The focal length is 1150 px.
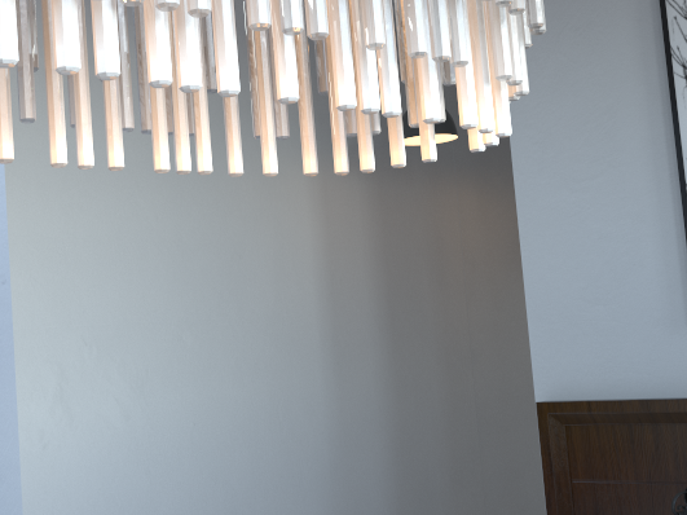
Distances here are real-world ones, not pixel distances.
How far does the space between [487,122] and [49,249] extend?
12.6 feet

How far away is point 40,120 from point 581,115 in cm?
216

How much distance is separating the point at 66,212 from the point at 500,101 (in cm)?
389

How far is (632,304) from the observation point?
4543 millimetres

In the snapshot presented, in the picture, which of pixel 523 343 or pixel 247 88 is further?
pixel 523 343

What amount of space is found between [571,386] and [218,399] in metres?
1.54

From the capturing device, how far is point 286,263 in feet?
18.5

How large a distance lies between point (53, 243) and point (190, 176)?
0.88 metres

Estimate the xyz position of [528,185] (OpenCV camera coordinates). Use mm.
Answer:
(758, -297, 4798)

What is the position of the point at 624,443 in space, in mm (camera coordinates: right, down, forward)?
(1071, 711, 4524)

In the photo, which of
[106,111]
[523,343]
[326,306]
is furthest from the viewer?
[523,343]

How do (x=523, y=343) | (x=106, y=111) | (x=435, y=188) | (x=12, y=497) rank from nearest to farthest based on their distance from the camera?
(x=106, y=111) < (x=12, y=497) < (x=435, y=188) < (x=523, y=343)

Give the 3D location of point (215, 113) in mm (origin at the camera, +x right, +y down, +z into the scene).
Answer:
(-600, -675, 5322)

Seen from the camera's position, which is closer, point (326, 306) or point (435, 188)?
point (326, 306)

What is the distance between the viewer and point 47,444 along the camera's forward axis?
14.2 feet

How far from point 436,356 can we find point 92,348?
8.55ft

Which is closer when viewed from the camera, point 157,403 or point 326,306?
point 157,403

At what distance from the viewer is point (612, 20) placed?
15.1 feet

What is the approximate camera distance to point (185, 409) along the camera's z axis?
496 centimetres

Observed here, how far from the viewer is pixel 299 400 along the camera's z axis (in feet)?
18.4

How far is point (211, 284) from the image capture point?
17.0 feet

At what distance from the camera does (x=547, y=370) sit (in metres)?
4.75

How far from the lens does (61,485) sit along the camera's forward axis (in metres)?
4.38
